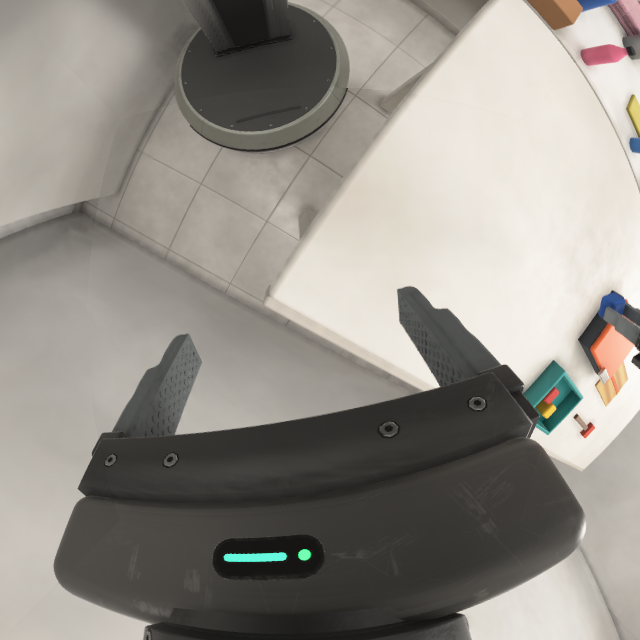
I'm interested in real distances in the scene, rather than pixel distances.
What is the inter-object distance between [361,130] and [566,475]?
2639 mm

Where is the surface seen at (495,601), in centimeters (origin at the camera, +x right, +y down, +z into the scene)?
(57.3, 91.9, 52.5)

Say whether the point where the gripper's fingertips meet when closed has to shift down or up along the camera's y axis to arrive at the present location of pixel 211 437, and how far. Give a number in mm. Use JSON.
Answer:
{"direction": "down", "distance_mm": 24}

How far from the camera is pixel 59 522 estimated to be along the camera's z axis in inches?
10.00

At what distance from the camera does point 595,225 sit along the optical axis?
36.5 centimetres

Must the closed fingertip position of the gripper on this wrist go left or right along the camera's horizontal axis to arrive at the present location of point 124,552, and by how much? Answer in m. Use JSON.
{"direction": "left", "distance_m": 0.024}

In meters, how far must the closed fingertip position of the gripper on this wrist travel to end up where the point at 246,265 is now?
1.064

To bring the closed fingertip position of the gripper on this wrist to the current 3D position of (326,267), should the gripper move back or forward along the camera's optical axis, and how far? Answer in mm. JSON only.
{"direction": "forward", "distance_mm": 225}

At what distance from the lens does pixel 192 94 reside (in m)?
0.629

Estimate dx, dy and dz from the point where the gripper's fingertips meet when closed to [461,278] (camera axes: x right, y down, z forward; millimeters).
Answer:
(222, -65, 247)

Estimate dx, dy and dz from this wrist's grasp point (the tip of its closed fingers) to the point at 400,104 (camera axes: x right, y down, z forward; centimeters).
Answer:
(11.5, -27.5, 14.2)

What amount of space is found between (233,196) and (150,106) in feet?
1.644

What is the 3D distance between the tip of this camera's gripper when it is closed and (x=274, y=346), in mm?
971

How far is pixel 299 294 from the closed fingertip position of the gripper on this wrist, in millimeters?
243

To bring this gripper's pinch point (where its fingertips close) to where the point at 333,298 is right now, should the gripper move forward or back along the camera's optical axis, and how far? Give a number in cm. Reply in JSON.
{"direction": "forward", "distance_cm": 24.6}

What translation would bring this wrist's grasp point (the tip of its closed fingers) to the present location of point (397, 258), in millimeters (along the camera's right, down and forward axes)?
(117, -85, 226)

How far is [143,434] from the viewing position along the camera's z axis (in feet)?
0.291

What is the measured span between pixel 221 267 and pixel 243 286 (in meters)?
0.122

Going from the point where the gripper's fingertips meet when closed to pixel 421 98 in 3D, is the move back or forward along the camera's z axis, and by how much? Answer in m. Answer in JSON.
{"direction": "forward", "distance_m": 0.127}

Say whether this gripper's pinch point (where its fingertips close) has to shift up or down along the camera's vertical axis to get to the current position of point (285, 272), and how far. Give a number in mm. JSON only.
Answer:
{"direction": "up", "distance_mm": 65}
